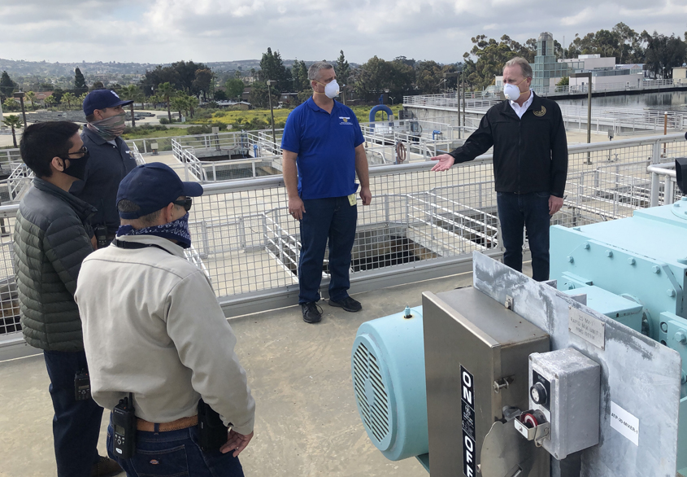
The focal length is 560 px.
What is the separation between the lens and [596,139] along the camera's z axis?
91.4 feet

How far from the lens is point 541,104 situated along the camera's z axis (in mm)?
3754

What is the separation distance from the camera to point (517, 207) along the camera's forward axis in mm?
3902

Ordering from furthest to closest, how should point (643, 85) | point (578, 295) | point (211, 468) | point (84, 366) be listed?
point (643, 85) → point (84, 366) → point (211, 468) → point (578, 295)

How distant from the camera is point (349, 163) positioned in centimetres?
416

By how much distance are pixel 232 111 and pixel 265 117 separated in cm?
1331

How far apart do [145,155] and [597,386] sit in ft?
98.0

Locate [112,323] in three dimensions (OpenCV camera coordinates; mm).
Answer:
(-692, 255, 1684)

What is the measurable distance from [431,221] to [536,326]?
4548mm

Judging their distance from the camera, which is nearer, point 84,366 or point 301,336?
point 84,366

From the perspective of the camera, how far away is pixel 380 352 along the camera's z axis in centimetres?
212

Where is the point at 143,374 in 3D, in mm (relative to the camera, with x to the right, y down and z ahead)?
(-614, 415, 1724)

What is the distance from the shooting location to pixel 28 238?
2.30m

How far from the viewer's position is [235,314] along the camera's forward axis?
4.50 meters

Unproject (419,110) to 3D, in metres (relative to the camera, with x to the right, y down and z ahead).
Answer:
(6.90, -11.56, 50.69)

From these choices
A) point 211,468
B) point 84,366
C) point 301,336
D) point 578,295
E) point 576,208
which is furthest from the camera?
point 576,208

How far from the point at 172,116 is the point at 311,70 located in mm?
76515

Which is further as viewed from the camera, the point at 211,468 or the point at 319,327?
the point at 319,327

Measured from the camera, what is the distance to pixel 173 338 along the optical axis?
164 centimetres

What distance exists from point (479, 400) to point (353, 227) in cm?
291

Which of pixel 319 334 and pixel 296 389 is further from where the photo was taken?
pixel 319 334

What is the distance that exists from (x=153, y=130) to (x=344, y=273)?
191 ft

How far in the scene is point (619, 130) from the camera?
2933 cm
